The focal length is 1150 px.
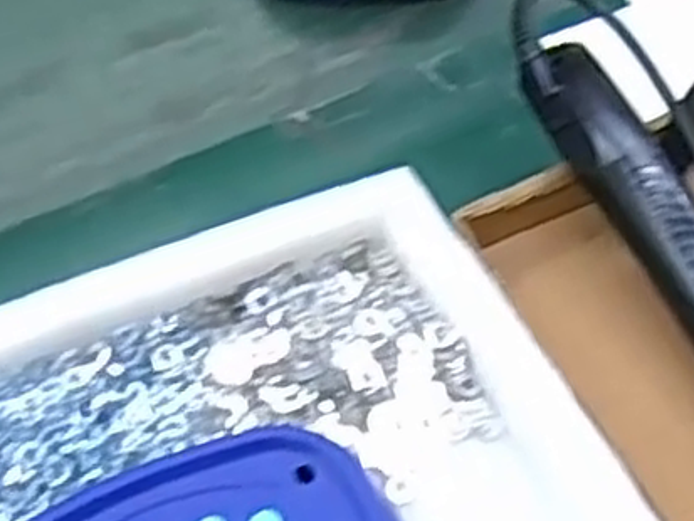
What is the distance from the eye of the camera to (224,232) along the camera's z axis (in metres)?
0.504

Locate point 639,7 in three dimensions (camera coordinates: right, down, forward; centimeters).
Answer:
(16.1, -13.8, 62.8)

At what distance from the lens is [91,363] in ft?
1.507

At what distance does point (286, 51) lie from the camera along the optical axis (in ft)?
2.078

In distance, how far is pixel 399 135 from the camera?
57.0 cm

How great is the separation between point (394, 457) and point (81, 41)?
1.016ft

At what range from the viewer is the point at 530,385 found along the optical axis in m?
0.454

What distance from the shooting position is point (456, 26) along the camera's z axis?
640mm

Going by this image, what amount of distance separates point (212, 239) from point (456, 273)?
107 millimetres

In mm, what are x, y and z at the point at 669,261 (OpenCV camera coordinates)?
(140, 1, 491)

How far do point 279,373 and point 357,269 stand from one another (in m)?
0.060

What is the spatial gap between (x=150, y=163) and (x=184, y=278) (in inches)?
3.68

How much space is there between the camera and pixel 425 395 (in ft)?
1.518

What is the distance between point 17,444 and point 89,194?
0.151 m

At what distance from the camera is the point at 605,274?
0.526 meters

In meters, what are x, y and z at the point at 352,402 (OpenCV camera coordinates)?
(0.002, 0.057, 0.461)

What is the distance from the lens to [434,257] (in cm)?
48.7
